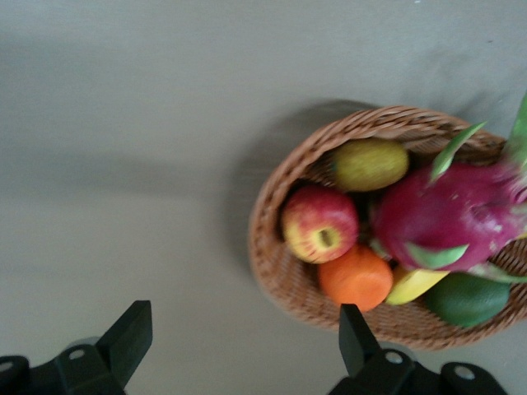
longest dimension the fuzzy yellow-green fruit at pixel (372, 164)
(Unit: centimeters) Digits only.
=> 6.3
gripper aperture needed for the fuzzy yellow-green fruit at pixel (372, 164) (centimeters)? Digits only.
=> 4.5
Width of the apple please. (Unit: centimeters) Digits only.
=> 6.9
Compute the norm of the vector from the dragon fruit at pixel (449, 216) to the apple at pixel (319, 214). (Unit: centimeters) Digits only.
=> 10.1
